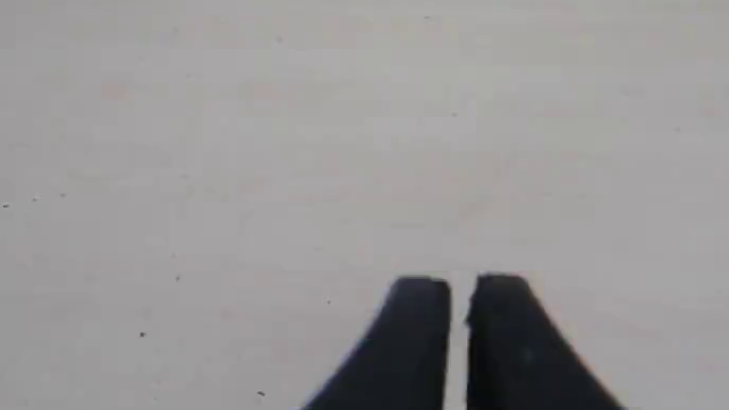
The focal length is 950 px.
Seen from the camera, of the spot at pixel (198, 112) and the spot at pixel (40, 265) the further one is the spot at pixel (198, 112).
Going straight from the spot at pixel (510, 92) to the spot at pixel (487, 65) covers 1.1 in.
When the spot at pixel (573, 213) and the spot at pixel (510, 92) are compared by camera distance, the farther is the spot at pixel (510, 92).
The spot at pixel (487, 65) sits 19.1 in from the camera.
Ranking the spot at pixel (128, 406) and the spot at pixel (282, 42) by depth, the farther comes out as the spot at pixel (282, 42).
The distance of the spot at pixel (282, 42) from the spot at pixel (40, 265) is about 7.4 in.
